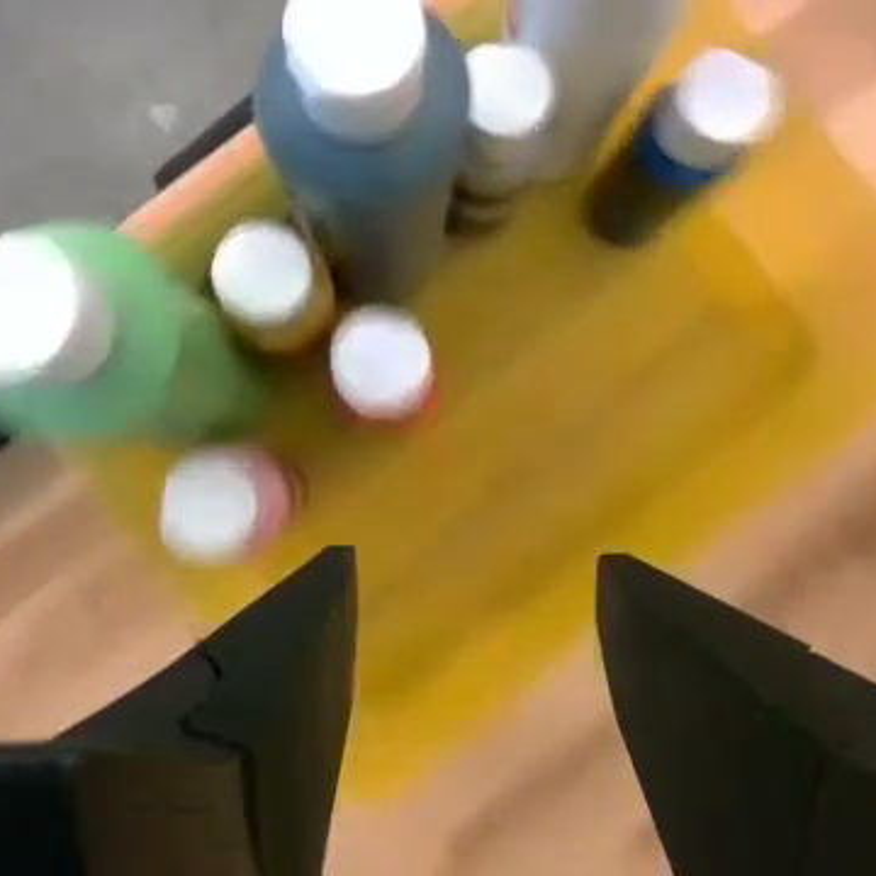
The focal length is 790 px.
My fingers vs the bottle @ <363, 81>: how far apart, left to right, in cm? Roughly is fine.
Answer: 2 cm to the left.
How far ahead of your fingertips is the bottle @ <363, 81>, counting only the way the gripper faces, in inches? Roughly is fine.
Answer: 3 in.
